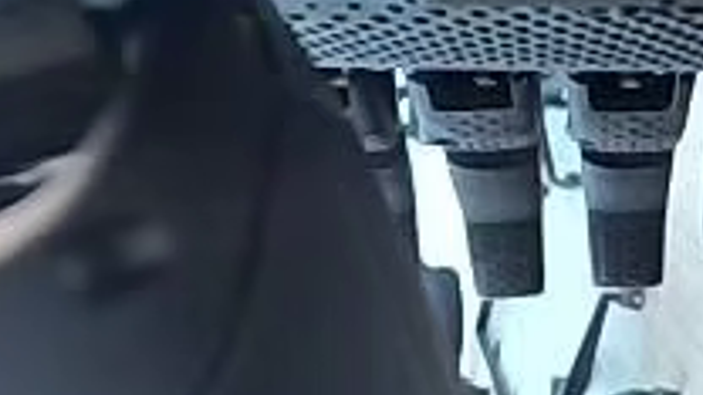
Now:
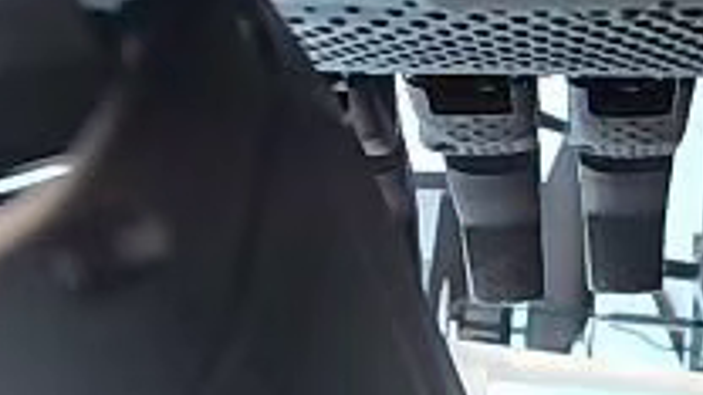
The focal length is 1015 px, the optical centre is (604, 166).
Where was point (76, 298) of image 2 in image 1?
on the gripper
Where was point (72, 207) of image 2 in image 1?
on the gripper
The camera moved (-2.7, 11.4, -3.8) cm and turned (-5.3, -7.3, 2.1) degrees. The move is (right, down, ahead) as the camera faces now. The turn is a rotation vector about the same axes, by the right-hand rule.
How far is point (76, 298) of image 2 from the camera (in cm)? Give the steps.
Same point in image 1: it moves with the camera, so can't triangulate
Depth ≈ 4.9 cm
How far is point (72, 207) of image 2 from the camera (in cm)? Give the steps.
Same point in image 1: it moves with the camera, so can't triangulate
Depth ≈ 4.9 cm
